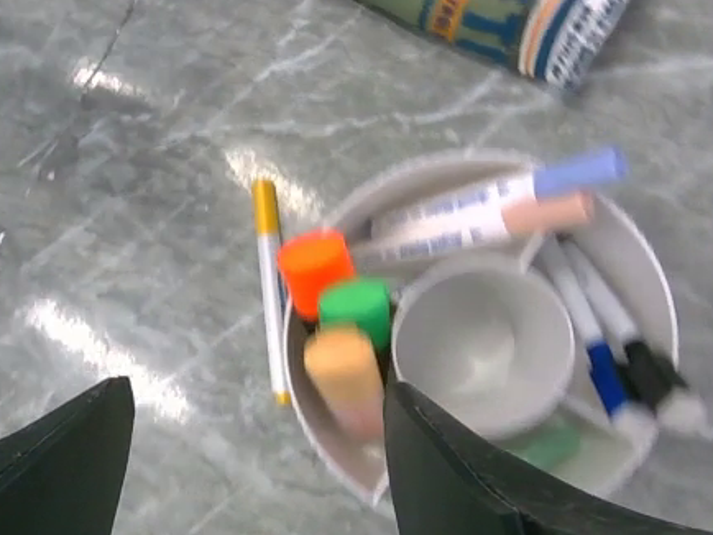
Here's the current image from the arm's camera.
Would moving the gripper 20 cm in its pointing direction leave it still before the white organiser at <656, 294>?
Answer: No.
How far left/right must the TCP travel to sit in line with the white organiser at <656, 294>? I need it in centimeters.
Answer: right by 14.9
